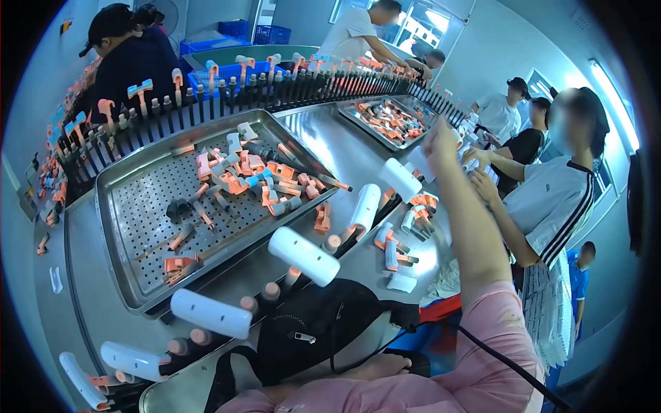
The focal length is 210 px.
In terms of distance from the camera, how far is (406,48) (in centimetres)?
328.2

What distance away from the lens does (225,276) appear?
426 millimetres

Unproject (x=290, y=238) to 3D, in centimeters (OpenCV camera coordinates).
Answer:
(-3.2, 3.6, 21.3)

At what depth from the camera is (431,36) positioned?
2.718 m

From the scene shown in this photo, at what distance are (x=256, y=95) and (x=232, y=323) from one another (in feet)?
2.633

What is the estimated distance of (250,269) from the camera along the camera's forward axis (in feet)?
1.491

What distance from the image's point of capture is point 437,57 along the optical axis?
1.598 metres

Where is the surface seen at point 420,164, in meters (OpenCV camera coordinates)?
(0.215, -0.084, 0.420)

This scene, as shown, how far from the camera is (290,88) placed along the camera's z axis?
2.536ft

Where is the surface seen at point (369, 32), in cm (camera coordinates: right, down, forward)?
(30.6, -108.6, 99.5)

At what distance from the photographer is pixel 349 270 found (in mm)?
518

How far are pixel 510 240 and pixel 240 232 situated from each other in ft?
2.652

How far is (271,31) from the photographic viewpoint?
117.73 inches

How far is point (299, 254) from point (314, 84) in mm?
862

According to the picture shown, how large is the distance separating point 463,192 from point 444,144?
0.101 meters

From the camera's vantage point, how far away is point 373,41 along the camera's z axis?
3.385ft
